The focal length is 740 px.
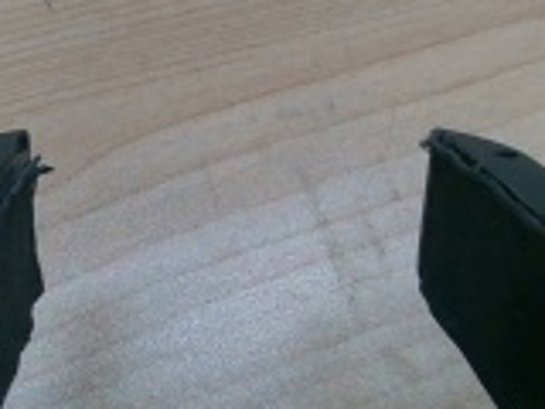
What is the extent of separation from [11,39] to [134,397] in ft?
0.27

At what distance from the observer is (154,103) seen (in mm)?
157

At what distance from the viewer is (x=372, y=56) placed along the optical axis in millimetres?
166

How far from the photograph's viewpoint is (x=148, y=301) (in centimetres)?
14.1

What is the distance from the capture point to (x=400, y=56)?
0.17m

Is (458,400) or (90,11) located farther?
(90,11)

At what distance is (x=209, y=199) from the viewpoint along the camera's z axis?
150 mm

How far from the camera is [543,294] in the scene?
8.2cm

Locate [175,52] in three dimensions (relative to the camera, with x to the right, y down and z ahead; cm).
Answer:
(-2.2, -3.4, 16.2)

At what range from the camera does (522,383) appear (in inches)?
3.42

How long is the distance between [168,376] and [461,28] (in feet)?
0.33

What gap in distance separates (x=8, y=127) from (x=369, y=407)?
0.09 m

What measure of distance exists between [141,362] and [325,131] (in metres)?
0.06

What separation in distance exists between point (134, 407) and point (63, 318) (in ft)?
0.07

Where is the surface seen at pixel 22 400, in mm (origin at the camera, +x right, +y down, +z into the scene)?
(-46, 36, 132)

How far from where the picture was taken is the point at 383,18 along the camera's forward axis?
17.0 centimetres

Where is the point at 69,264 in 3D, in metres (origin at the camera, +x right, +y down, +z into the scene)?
(-0.040, 0.012, 0.142)

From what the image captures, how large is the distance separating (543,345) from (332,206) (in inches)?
2.88

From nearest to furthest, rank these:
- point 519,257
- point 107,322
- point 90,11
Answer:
1. point 519,257
2. point 107,322
3. point 90,11

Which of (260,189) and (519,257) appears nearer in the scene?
(519,257)

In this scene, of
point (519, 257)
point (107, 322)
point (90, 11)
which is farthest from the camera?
point (90, 11)

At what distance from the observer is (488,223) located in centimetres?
9.0

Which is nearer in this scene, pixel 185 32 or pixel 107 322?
pixel 107 322
